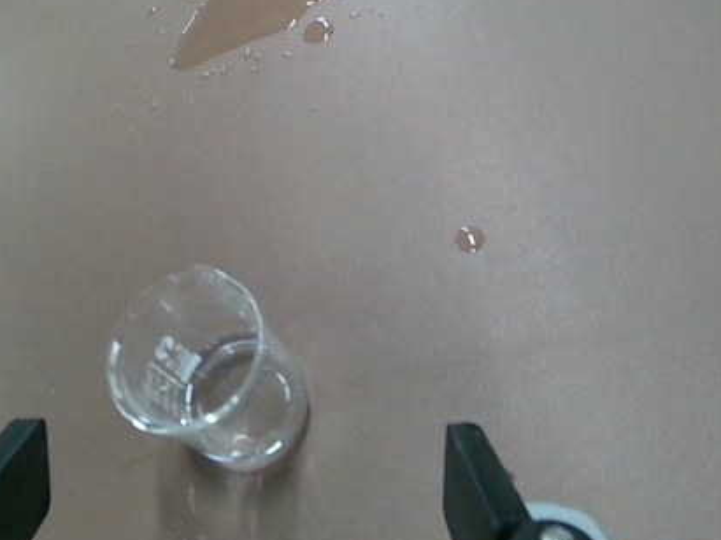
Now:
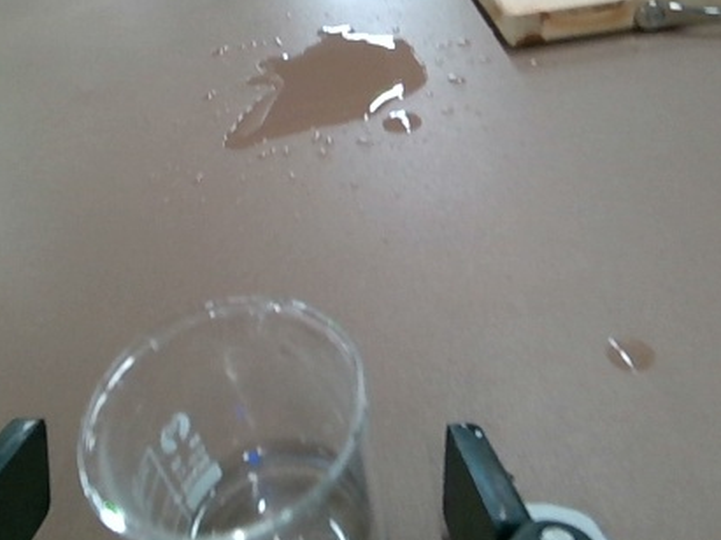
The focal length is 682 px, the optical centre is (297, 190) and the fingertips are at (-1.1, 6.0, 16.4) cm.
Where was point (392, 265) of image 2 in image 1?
[311, 178]
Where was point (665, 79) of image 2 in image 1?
out of view
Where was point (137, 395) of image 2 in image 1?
[135, 337]
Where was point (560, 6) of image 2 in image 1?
out of view
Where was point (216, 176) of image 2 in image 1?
[169, 101]
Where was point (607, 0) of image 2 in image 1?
out of view
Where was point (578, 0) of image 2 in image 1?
out of view
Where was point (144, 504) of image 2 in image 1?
[153, 394]
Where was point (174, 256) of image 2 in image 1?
[147, 185]
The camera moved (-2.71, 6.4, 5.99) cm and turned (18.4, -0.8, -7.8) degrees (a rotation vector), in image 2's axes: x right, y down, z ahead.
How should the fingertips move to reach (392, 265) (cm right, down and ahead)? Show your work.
Match in image 1: (311, 178)
Lens distortion: small
Corrected for the turn = (311, 178) rotated by (-18.4, 0.8, 7.8) degrees = (308, 406)
Parallax in y = 406 - 265 = 141 px
Pixels from centre = 406 - 190 = 216 px
Depth = (focal length * move down - pixels from centre * move ahead) / parallax = (682 * 6.4 - 216 * 5.99) / 141 = (4364.8 - 1293.84) / 141 = 3070.96 / 141 = 21.8 cm
Right of the camera = (x - centre x) * depth / focal length = (392 - 297) * 21.8 / 682 = 3.0 cm
Down from the camera = (y - centre y) * depth / focal length = (265 - 190) * 21.8 / 682 = 2.4 cm
From the fingertips = (right, down, depth) - fingertips = (3.0, 2.4, 21.8) - (-1.1, 6.0, 16.4) = (4.1, -3.6, 5.4) cm
Between the fingers? no
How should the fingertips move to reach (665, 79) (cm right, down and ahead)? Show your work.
Match in image 1: out of view, so can't triangulate
Depth by eye ~ 28.6 cm
Right of the camera ~ 15.6 cm
Down from the camera ~ -4.7 cm
From the fingertips = (right, down, depth) - fingertips = (15.6, -4.7, 28.6) - (-1.1, 6.0, 16.4) = (16.7, -10.7, 12.2) cm
Between the fingers? no
